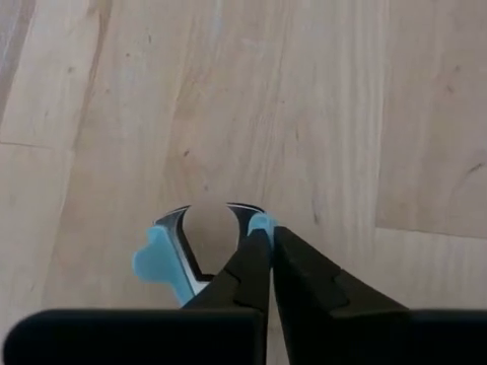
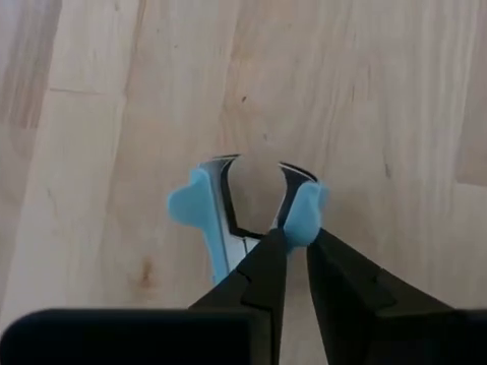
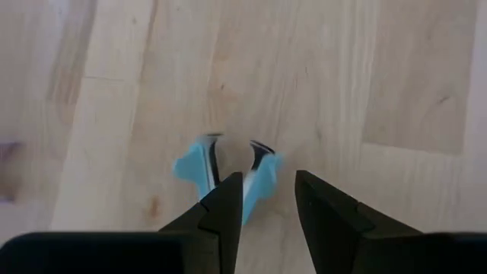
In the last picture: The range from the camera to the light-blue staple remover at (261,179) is 12 cm.
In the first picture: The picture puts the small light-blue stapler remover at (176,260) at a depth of 13 cm.
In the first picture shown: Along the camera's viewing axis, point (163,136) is 16 cm out.
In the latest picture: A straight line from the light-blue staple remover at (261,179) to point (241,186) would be 3 cm long.
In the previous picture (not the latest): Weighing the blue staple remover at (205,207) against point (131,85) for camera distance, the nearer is the blue staple remover at (205,207).
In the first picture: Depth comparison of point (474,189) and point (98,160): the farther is point (98,160).
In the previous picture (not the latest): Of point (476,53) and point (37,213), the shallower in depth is point (476,53).
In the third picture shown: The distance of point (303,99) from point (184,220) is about 11 cm.
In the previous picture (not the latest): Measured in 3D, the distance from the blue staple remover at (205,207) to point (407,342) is 9 cm.
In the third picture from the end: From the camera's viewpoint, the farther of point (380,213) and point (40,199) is point (40,199).
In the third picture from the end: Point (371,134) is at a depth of 14 cm.
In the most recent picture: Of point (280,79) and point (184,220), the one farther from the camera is point (280,79).
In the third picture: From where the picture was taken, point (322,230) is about 8 cm away.
